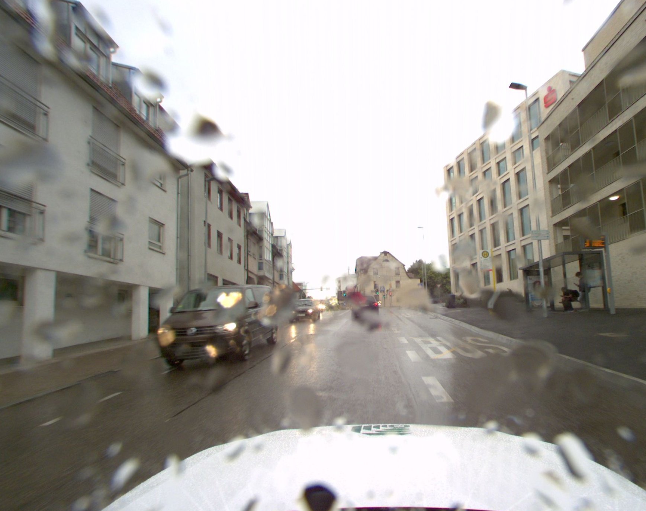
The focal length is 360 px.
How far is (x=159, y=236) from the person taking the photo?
16956 millimetres

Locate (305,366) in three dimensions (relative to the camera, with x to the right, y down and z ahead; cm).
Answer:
(-33, 229, 751)

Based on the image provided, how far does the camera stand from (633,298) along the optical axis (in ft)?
47.5

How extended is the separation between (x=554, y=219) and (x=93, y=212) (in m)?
23.5

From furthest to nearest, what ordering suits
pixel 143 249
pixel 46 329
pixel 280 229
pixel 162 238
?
1. pixel 280 229
2. pixel 162 238
3. pixel 143 249
4. pixel 46 329

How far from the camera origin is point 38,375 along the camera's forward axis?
28.9 feet

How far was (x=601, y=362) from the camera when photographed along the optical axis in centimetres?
582

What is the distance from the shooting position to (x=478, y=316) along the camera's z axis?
54.8 feet

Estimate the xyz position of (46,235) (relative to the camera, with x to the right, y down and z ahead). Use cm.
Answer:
(-736, -47, 1113)

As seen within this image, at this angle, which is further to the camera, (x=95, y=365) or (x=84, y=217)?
(x=84, y=217)

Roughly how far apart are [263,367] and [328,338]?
456 cm

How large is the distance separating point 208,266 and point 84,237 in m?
8.97

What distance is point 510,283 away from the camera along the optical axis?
35.6m

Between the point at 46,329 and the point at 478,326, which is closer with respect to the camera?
the point at 46,329

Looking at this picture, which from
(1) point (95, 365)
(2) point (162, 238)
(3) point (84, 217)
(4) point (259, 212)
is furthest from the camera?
(4) point (259, 212)

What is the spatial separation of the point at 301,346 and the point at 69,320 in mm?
8696

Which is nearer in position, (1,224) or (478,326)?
(1,224)

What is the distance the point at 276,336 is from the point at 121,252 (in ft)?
21.2

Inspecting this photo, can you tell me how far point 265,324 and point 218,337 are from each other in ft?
6.52

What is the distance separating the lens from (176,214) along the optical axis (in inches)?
719

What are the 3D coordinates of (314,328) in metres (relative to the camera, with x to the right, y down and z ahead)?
(-0.27, 3.25, 16.08)

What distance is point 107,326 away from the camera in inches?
609

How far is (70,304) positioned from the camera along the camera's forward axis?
13766mm
